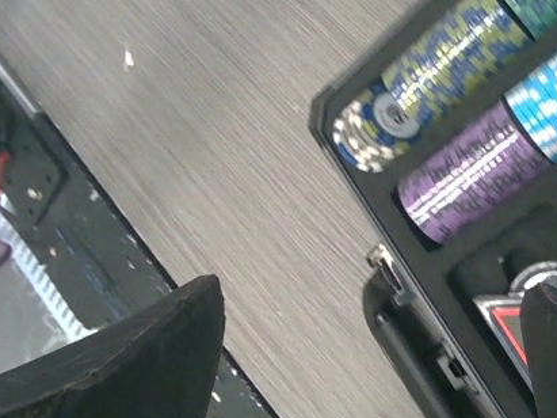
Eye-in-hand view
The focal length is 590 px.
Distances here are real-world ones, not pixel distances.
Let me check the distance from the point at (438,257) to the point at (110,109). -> Estimated: 32.6 cm.
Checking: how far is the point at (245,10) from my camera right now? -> Looks like 42.4 cm.
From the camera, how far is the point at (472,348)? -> Roughly 28.5 cm from the viewpoint.
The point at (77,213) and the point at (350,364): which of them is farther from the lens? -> I'd go with the point at (77,213).
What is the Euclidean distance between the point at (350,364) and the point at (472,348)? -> Somewhere around 12.2 cm.
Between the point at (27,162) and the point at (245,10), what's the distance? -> Roughly 26.4 cm in a straight line.
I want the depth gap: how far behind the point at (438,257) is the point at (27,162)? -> About 27.4 cm.
